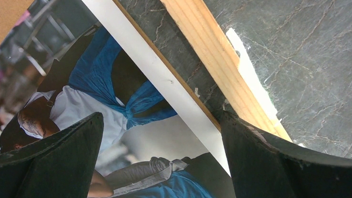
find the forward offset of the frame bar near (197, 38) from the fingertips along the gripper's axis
18 mm more.
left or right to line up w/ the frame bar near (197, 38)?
Going by the photo, right.
